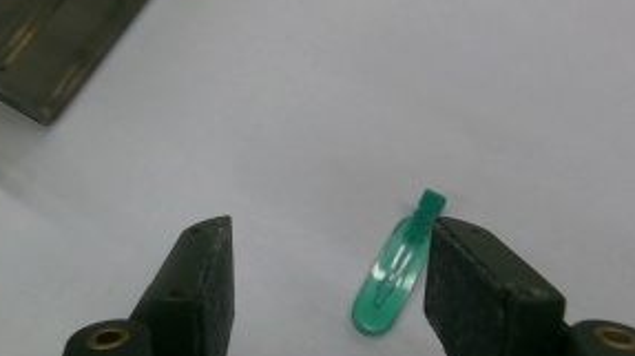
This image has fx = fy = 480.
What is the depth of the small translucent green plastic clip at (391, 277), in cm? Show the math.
Actual size ≈ 5.7 cm
Opposite edges: (362, 333), (438, 193)
Apparent size = √((438 - 362)² + (333 - 193)²) = 159 px
Distance from the camera = focal length × actual size / apparent size = 480 × 5.7 / 159 = 17.2 cm
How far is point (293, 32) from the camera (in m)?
0.21
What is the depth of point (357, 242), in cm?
17.5
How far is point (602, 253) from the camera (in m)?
0.16
